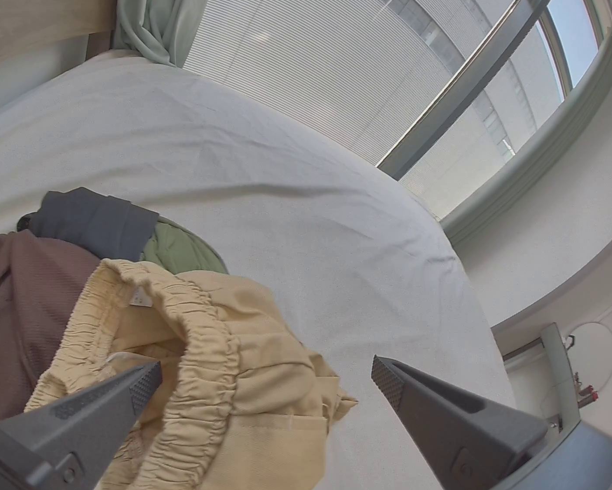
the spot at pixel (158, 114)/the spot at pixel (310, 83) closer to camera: the spot at pixel (158, 114)
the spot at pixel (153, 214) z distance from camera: 0.237 m
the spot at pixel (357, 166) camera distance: 1.041 m
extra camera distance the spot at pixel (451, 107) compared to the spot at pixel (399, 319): 0.603 m
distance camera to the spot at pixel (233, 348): 0.097 m
